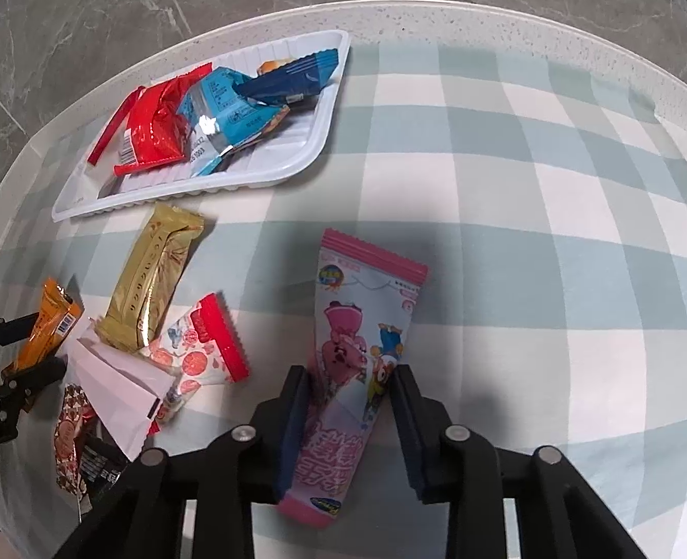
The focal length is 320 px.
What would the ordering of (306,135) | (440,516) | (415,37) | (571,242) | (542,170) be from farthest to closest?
(415,37), (306,135), (542,170), (571,242), (440,516)

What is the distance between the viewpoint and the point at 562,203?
15.2cm

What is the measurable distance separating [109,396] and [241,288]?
0.315ft

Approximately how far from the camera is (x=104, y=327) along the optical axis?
0.145 m

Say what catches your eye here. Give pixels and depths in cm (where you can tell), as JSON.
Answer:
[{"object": "tray", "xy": [317, 145], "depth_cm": 15.3}, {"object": "pink cartoon packet", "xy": [358, 381], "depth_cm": 11.0}, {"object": "orange packet", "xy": [53, 322]}]

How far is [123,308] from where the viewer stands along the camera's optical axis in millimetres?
147

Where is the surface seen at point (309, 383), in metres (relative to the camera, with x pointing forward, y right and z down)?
(0.115, -0.013, 0.040)

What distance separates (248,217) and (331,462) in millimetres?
139

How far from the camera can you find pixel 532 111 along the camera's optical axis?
0.186m

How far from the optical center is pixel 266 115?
0.176 meters

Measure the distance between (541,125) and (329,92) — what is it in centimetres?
16.1

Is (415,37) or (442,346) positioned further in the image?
(415,37)

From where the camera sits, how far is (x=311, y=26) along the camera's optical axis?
0.222 m

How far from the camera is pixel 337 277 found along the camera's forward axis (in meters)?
0.122

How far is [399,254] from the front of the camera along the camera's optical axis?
0.153 metres

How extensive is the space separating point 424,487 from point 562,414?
0.096 m

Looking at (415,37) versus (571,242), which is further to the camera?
(415,37)

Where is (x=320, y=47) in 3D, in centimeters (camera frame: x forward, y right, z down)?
(22.9, -2.2, -21.7)
